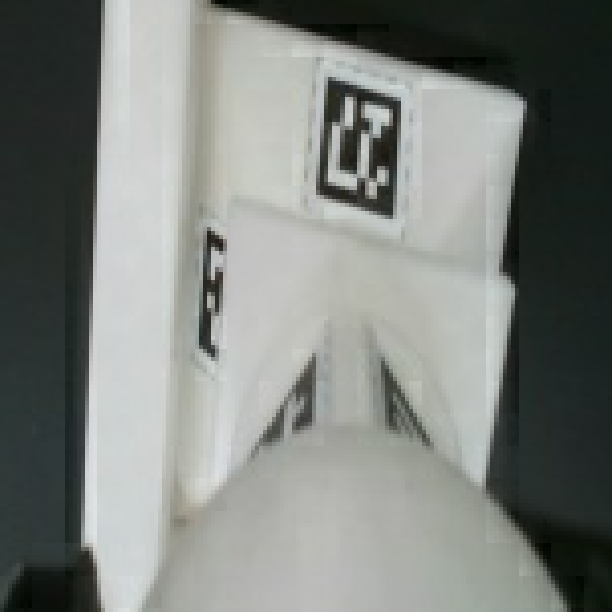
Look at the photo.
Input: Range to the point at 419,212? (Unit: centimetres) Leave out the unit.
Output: 16.3
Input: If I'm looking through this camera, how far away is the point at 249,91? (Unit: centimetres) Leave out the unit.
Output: 16.8
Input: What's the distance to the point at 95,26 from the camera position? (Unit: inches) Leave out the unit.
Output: 7.0
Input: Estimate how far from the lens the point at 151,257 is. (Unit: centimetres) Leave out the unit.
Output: 15.8
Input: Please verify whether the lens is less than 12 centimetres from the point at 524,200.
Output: no
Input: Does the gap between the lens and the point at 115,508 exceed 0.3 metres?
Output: no
